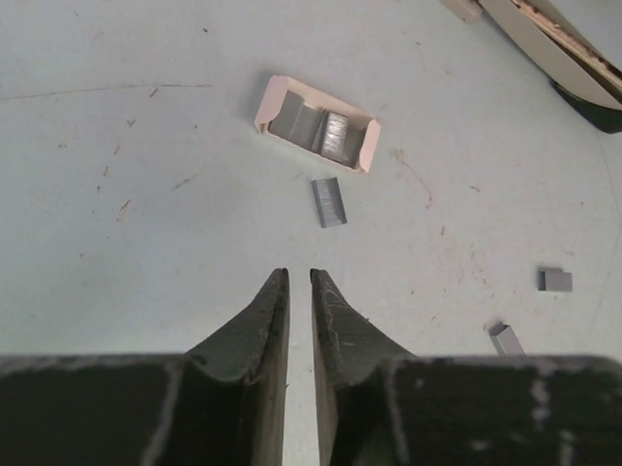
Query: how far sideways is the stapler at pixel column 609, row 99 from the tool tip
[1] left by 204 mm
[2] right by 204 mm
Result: 2
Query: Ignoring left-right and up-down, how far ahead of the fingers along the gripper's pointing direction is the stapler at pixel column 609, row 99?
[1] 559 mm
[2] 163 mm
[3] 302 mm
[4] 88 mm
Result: 2
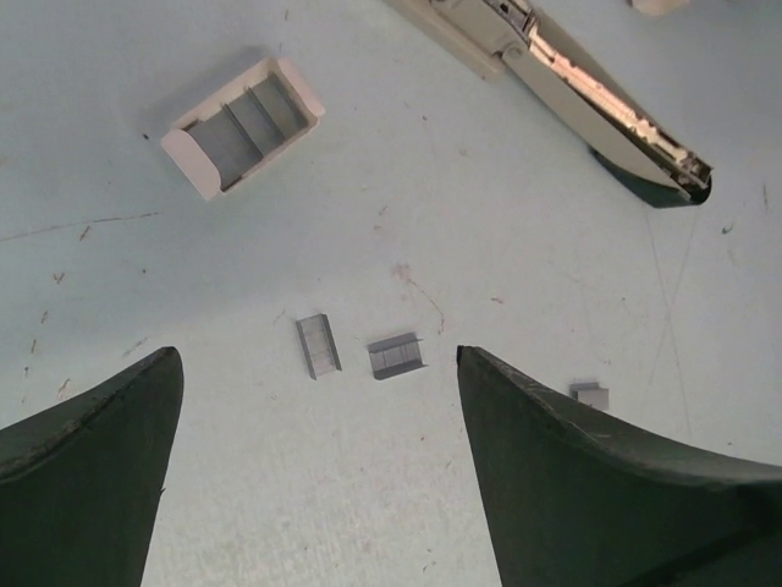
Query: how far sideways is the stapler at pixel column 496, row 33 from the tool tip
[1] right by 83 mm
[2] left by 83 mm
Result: 1
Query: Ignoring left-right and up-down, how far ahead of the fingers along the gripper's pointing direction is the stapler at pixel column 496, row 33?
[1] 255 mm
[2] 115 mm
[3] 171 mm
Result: 3
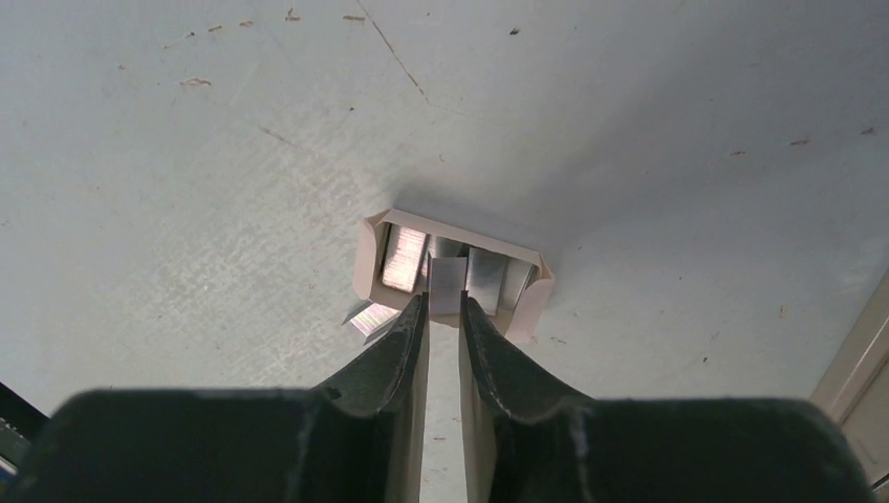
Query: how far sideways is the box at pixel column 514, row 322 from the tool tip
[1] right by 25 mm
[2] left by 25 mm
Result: 1
